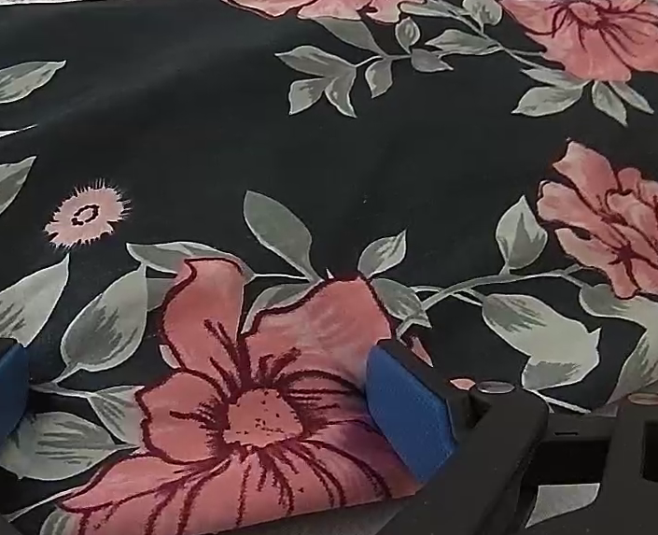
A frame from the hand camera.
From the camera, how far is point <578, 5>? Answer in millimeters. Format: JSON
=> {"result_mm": 326}
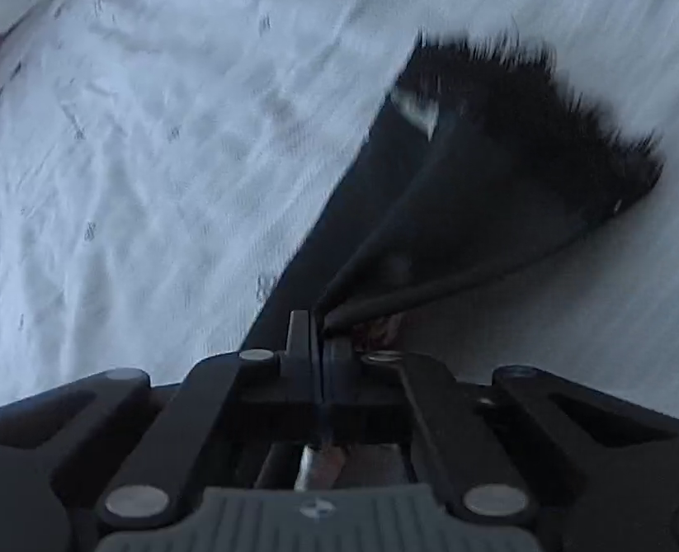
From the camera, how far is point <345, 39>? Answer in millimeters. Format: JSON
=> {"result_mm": 277}
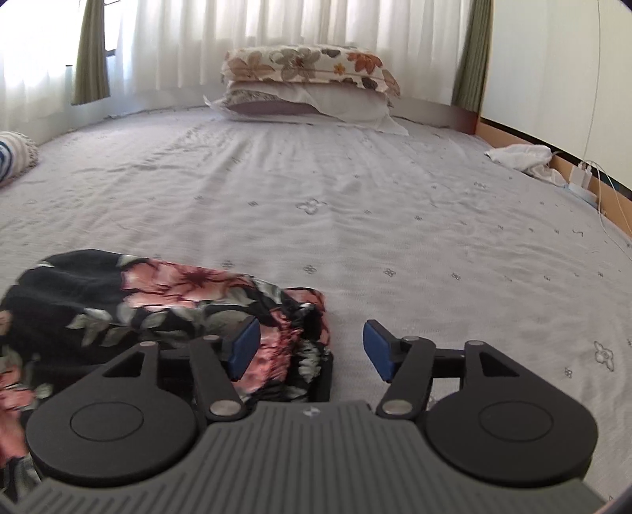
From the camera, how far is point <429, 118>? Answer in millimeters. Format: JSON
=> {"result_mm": 1519}
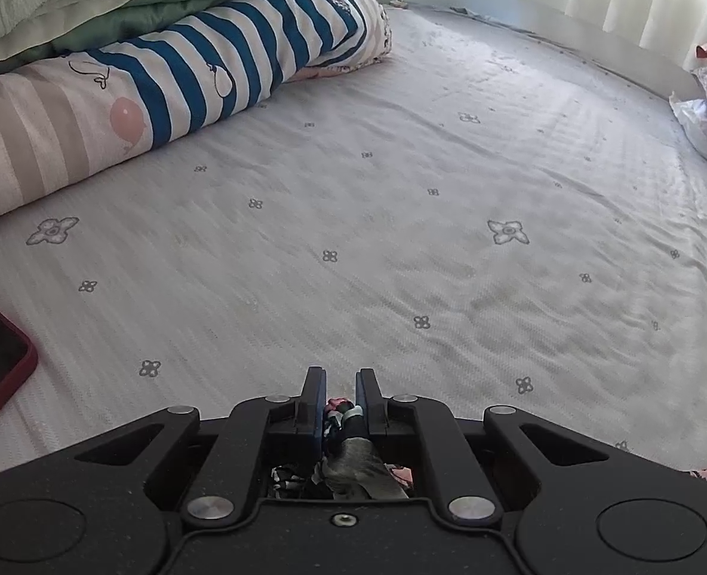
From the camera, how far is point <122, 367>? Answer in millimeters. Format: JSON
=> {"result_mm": 235}
